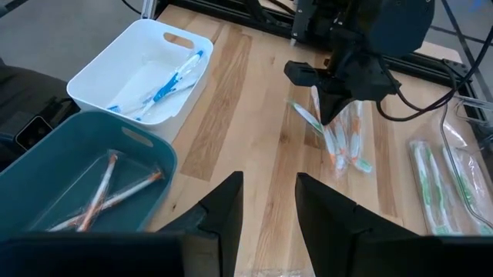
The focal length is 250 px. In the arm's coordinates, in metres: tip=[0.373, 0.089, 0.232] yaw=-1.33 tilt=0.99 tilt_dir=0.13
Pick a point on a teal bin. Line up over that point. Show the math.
Teal bin: at (46, 166)
Spot straight below the gripper: (220, 267)
Error right in the image ~ -0.212 m
Error up in the image ~ 0.090 m
Image right, in the arm's axes = (cos(yaw), sin(yaw)) = (cos(-1.33), sin(-1.33)) = (0.238, -0.971)
Image up, in the arm's axes = (-sin(yaw), cos(yaw)) = (0.971, 0.238)
Move = error right * image right + error up * image up = -0.212 * (0.238, -0.971) + 0.090 * (0.971, 0.238) = (0.037, 0.227) m
Goal = tip + move = (0.373, 0.089) + (0.037, 0.227) = (0.410, 0.316) m
Distance to move = sqrt(0.037**2 + 0.227**2) = 0.230 m
Lined up to begin with (within 0.02 m)? 0.230 >= 0.02, so no
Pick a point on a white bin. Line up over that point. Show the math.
White bin: at (101, 77)
Spot straight below the gripper: (220, 267)
Error right in the image ~ -0.199 m
Error up in the image ~ 0.240 m
Image right, in the arm's axes = (cos(yaw), sin(yaw)) = (cos(-1.33), sin(-1.33)) = (0.238, -0.971)
Image up, in the arm's axes = (-sin(yaw), cos(yaw)) = (0.971, 0.238)
Move = error right * image right + error up * image up = -0.199 * (0.238, -0.971) + 0.240 * (0.971, 0.238) = (0.186, 0.250) m
Goal = tip + move = (0.373, 0.089) + (0.186, 0.250) = (0.559, 0.339) m
Distance to move = sqrt(0.186**2 + 0.250**2) = 0.312 m
Lined up to begin with (within 0.02 m)? 0.312 >= 0.02, so no
